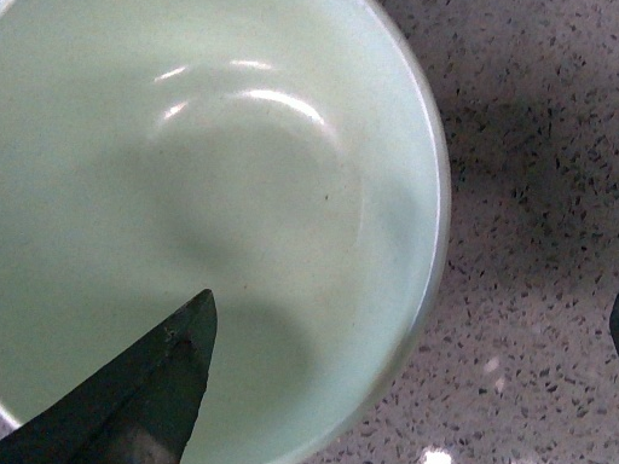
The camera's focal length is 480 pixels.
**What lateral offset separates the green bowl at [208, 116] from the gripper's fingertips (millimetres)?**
60 millimetres left.

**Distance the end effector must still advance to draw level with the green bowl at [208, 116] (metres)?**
0.08 metres.

